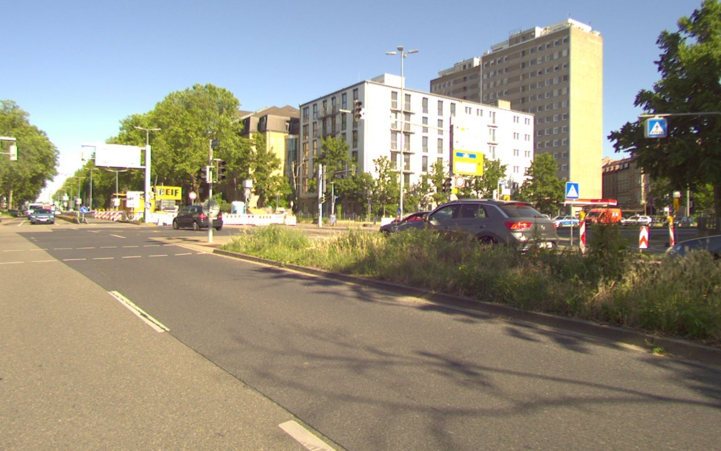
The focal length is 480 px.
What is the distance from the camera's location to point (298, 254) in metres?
11.9

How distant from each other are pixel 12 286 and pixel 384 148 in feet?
189

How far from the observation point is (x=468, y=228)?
10.6 meters

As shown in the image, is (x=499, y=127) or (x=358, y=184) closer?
(x=358, y=184)

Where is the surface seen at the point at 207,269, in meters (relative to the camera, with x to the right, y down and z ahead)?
(-3.76, 1.04, 11.69)

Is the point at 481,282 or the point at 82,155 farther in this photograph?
the point at 82,155

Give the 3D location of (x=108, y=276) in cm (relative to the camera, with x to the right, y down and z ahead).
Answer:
(-545, 106, 1030)

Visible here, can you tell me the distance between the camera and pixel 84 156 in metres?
40.6

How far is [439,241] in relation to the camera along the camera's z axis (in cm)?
965

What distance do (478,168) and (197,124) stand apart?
5460 cm

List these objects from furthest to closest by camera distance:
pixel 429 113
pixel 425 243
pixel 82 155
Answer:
1. pixel 429 113
2. pixel 82 155
3. pixel 425 243

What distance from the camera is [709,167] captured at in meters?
29.5

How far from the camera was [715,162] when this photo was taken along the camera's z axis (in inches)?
1167

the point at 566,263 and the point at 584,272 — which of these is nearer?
the point at 584,272

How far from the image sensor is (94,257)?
14733mm

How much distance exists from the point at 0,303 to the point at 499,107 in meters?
79.0

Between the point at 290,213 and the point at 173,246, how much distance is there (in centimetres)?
3851

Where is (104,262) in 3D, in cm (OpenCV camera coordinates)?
(-707, 99, 1313)

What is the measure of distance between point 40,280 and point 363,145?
54.7 metres

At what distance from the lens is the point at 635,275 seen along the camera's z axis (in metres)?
6.07

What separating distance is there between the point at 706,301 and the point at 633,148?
3222 cm

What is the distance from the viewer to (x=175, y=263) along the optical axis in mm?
12776

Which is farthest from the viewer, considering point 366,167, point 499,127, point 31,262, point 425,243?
point 499,127
